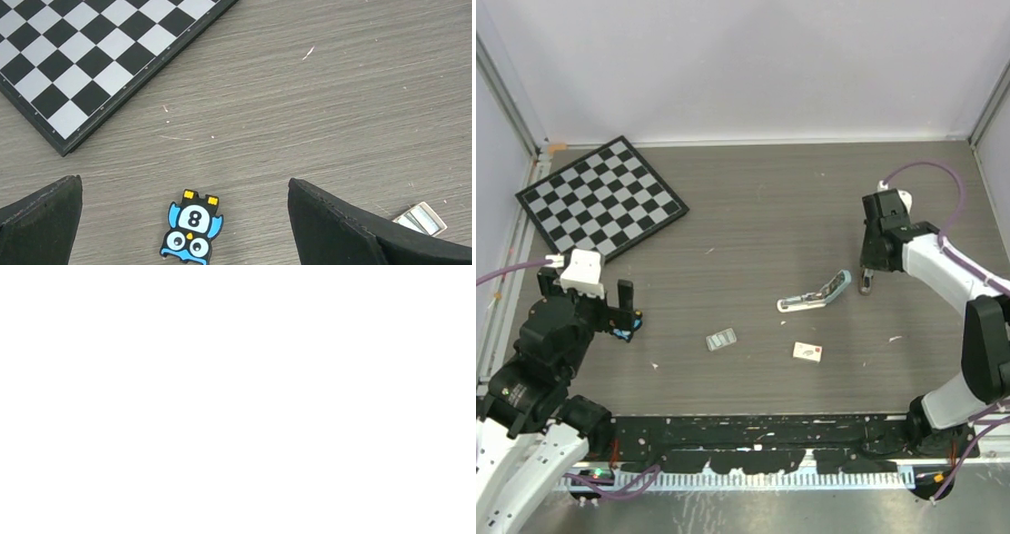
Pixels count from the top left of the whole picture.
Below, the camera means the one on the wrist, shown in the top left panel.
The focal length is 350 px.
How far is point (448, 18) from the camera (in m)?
0.420
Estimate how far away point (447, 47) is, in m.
0.404
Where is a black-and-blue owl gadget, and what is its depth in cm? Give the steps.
Location: (192, 229)
Edge pixels: (183, 261), (200, 197)
Apparent size = √((200 − 183)² + (261 − 197)²) = 66 px
True size ≈ 6.2 cm
Depth = focal length × true size / apparent size = 350 × 6.2 / 66 = 32.9 cm
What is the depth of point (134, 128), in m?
0.405
